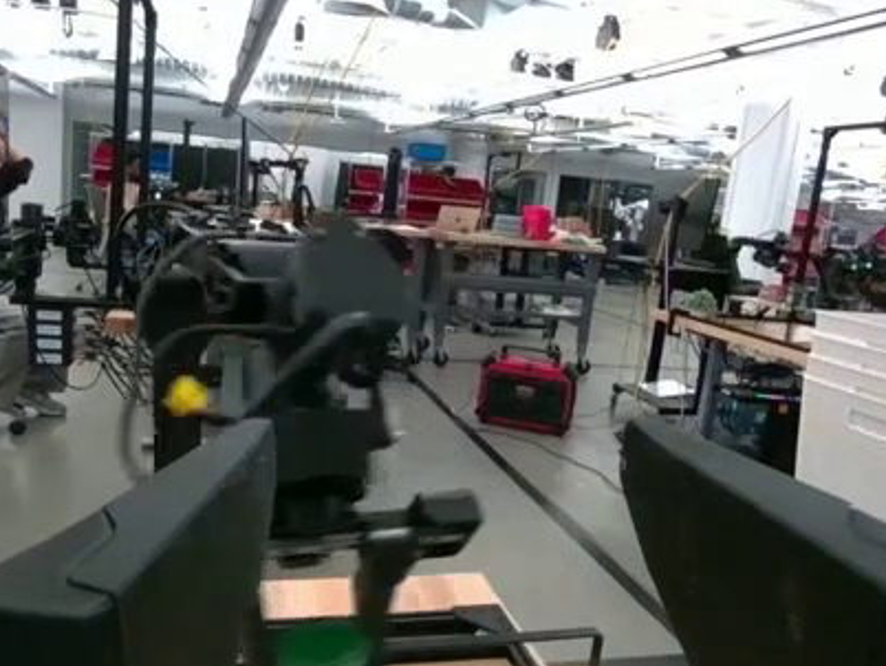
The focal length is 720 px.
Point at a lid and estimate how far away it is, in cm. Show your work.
Location: (322, 647)
Edges: (279, 662), (367, 656)
Size in pixels = sqrt((367 - 279)**2 + (662 - 656)**2) = 88 px
Physical size ~ 4.0 cm
Depth = focal length * physical size / size in pixels = 720 * 4.0 / 88 = 32.7 cm
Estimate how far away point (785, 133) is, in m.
4.626
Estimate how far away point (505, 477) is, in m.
3.483
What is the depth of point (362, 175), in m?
5.526
